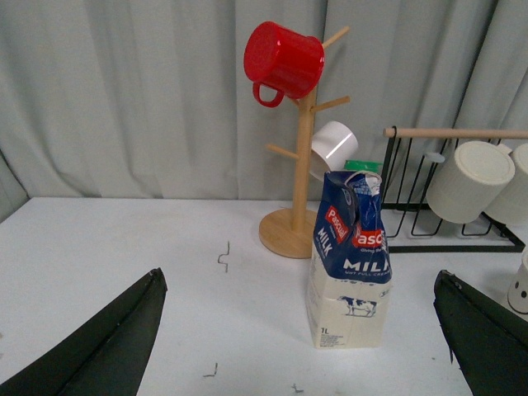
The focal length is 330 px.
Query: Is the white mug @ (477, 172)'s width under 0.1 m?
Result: yes
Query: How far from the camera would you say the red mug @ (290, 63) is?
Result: 0.354 m
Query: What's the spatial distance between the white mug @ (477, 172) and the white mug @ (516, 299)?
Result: 0.158 m
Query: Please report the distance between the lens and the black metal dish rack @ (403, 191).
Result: 0.600 m
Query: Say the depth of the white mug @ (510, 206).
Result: 0.458 m
